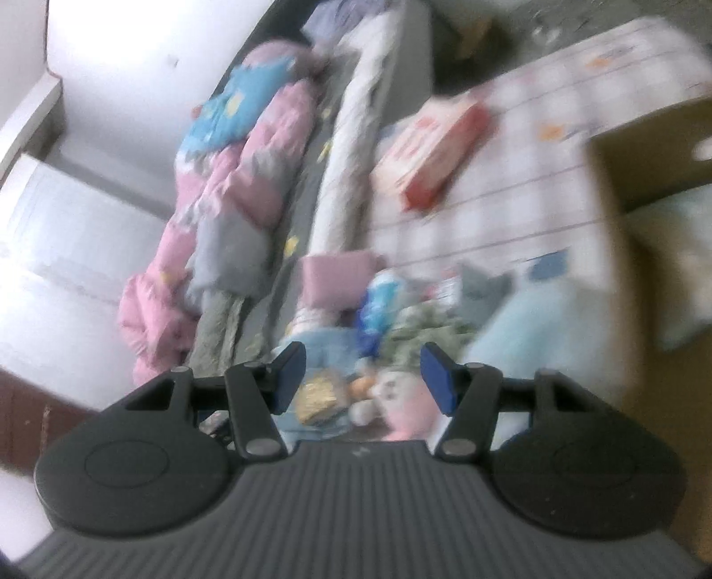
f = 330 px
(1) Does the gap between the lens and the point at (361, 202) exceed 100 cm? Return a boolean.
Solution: False
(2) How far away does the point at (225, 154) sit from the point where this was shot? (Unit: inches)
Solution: ~47.1 in
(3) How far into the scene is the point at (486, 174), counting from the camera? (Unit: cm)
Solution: ~39.8 cm
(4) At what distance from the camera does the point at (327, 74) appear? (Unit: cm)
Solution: ~106.4 cm
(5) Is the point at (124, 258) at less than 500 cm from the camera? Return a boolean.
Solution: True
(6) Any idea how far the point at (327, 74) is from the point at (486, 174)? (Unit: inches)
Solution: ~37.1 in
